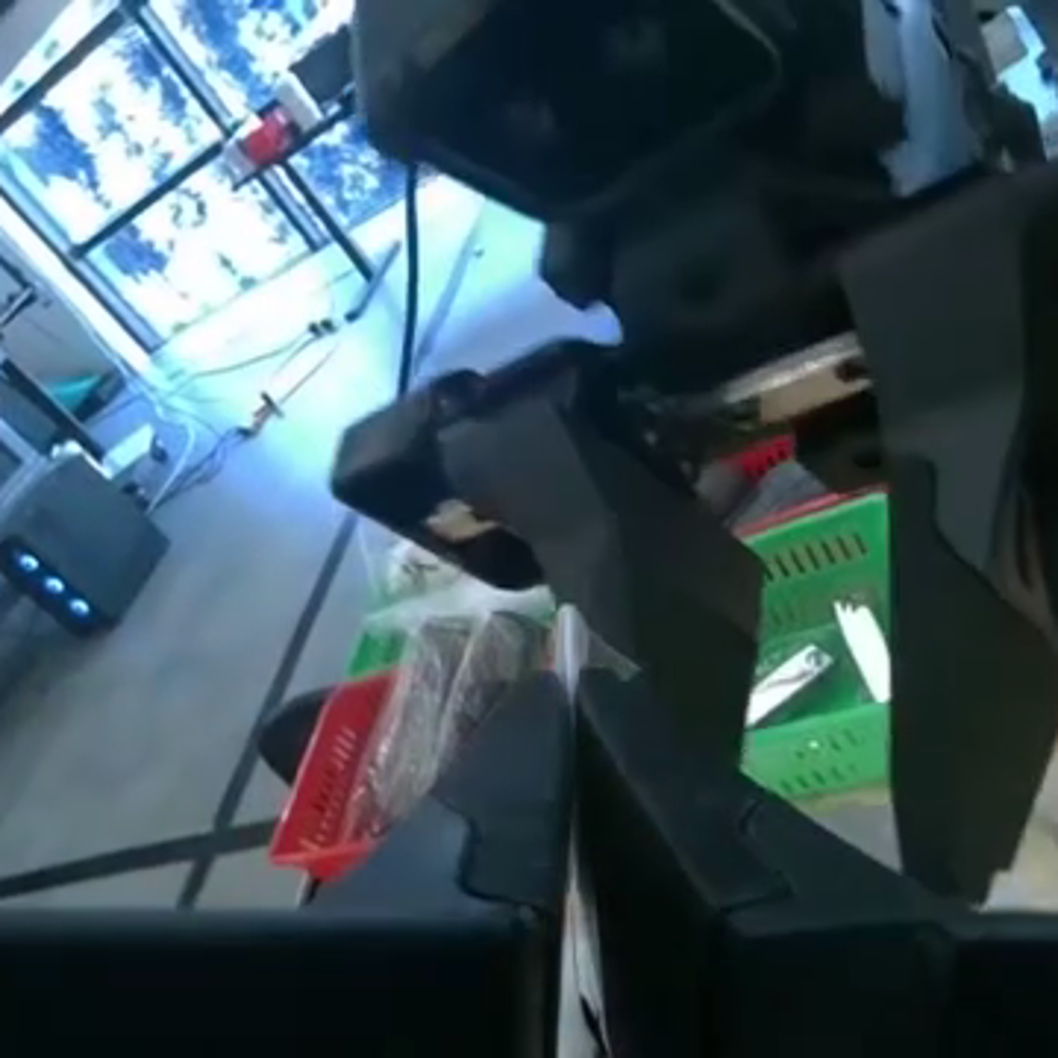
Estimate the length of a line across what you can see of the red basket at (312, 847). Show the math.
True size: about 11.6 cm
Edges: (310, 873), (389, 671)
Size in the image = sqrt((389 - 310)^2 + (873 - 671)^2) = 217 px
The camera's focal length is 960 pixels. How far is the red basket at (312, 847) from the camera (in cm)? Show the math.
Depth = focal length * true size / size in the image = 960 * 11.6 / 217 = 51.3 cm
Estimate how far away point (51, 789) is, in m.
2.85
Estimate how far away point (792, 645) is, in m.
0.44
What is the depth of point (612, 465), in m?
0.15
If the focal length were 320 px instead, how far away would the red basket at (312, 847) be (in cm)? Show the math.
Depth = focal length * true size / size in the image = 320 * 11.6 / 217 = 17.1 cm
